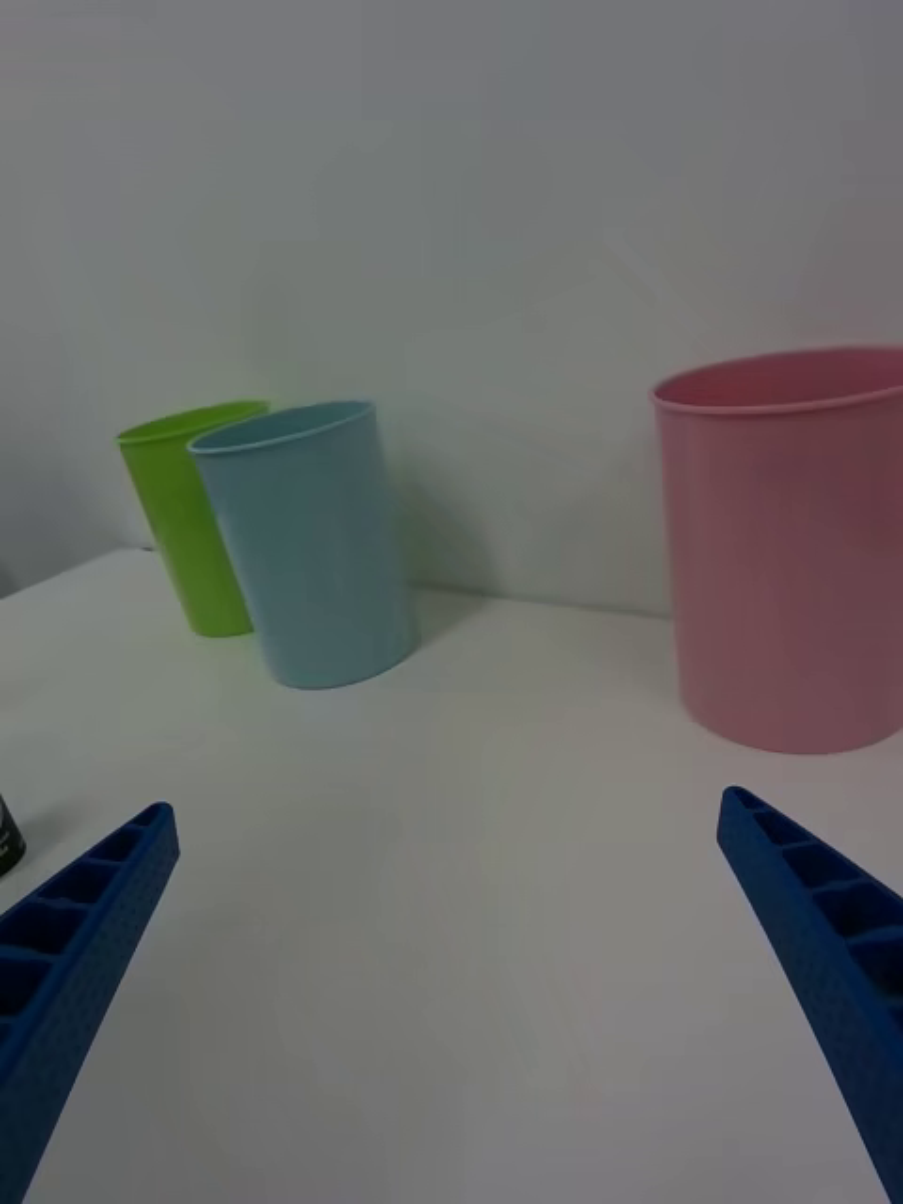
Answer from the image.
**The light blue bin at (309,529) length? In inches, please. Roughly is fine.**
approximately 10 inches

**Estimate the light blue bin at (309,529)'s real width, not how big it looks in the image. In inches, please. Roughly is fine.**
approximately 5 inches

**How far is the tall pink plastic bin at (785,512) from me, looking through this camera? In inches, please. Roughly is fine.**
approximately 15 inches

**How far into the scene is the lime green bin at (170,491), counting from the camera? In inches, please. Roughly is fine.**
approximately 27 inches

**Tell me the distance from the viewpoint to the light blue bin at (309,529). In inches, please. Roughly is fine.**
approximately 22 inches

